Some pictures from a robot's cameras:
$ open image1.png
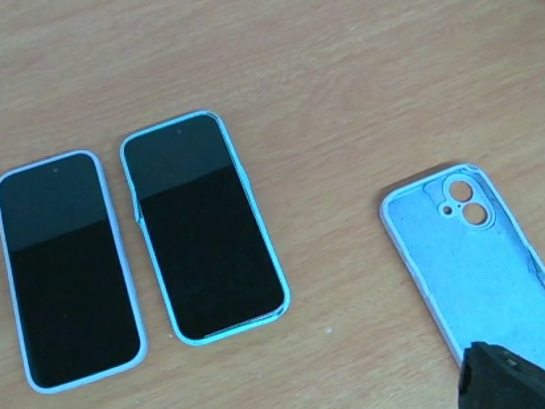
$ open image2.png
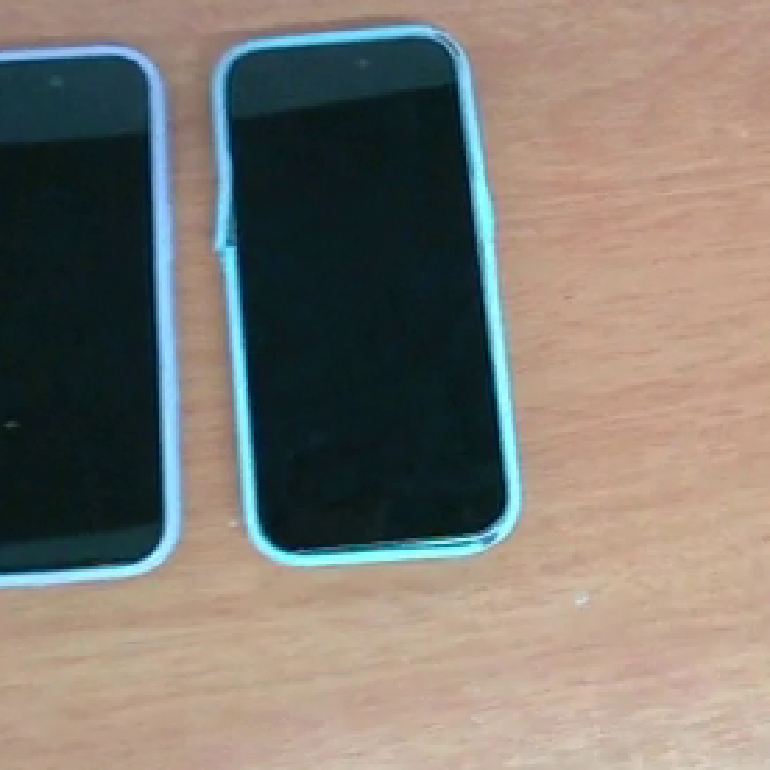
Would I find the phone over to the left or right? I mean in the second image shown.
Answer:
Left
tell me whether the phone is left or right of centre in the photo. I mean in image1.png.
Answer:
Left
